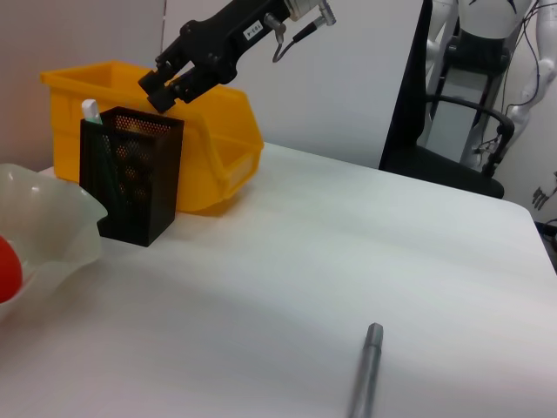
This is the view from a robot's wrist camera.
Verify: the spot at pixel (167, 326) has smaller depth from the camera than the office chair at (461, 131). yes
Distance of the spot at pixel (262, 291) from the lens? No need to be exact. 46 centimeters
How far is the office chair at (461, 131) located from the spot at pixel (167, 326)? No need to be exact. 227 centimeters
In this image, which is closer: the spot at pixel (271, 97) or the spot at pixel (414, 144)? the spot at pixel (271, 97)
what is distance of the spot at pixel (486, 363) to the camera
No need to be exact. 42 centimeters
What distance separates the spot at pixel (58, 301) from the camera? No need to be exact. 41 centimeters
